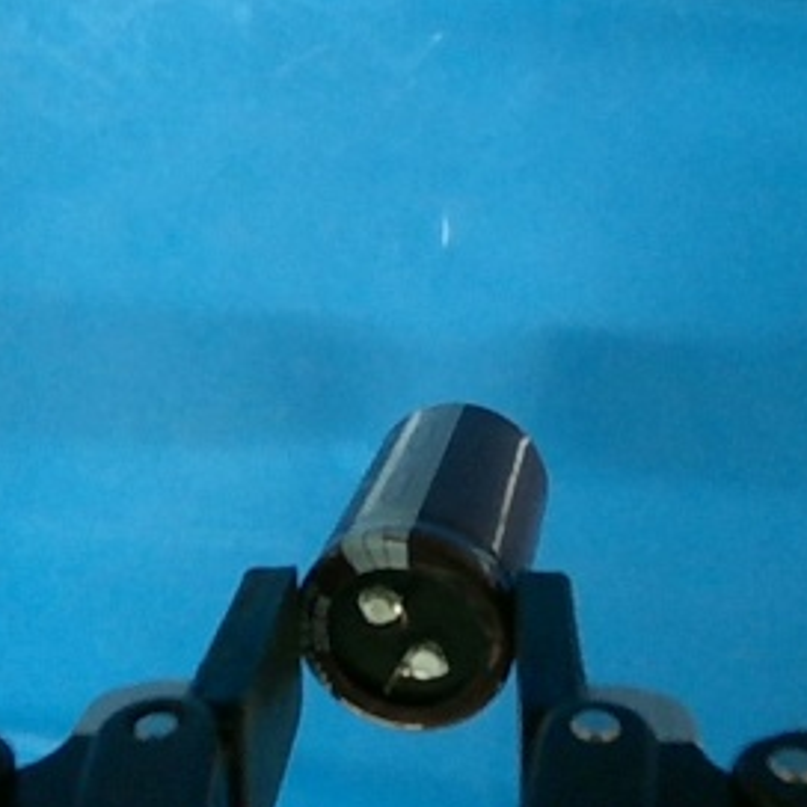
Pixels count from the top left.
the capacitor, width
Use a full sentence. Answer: Side to side, the width of the capacitor is about 0.024 meters.
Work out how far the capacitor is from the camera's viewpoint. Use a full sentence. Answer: Seen from the camera, the capacitor lies at a depth of 0.144 meters.
